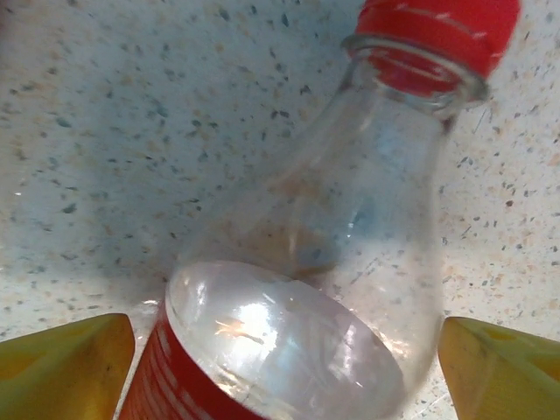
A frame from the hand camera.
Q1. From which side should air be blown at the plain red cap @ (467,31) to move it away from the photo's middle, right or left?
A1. left

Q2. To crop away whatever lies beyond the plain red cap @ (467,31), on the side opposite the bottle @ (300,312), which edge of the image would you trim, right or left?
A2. right

